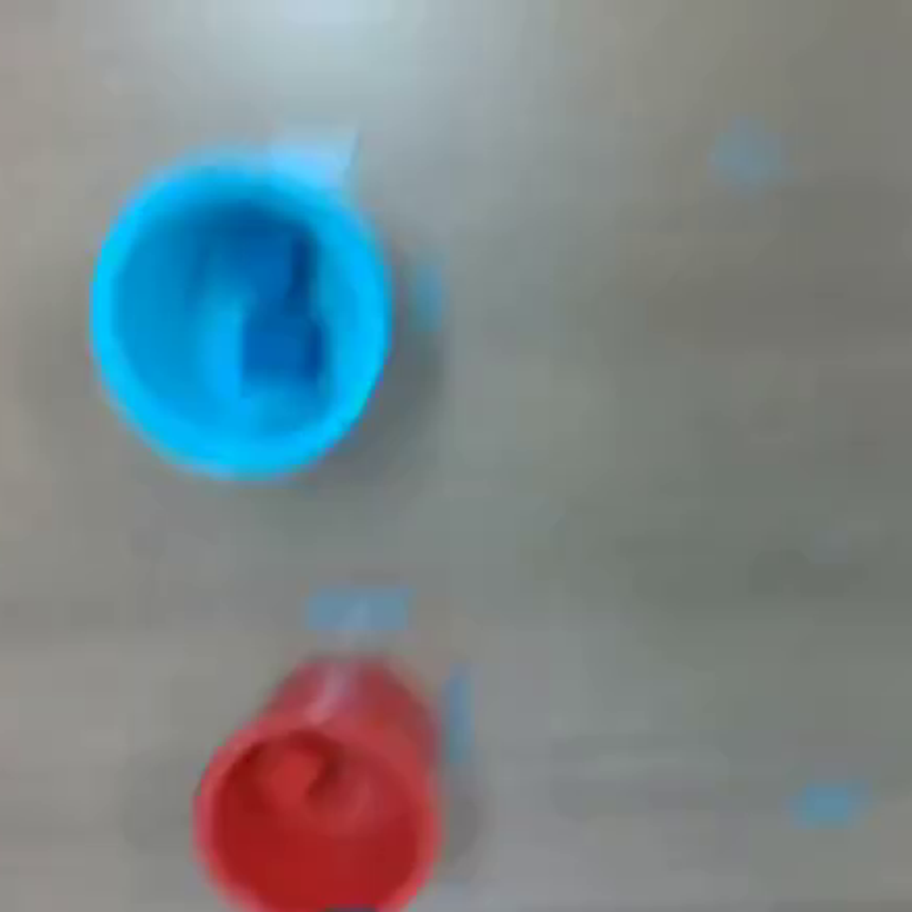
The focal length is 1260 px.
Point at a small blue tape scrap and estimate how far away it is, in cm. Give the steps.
Location: (747, 150)
Opposite edges: (723, 132), (774, 183)
Apparent size = √((774 - 723)² + (183 - 132)²) = 72 px
Real size ≈ 2.6 cm
Depth = focal length · real size / apparent size = 1260 · 2.6 / 72 = 45.5 cm
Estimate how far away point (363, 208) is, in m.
0.475
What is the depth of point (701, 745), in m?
0.540
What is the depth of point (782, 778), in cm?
54.3
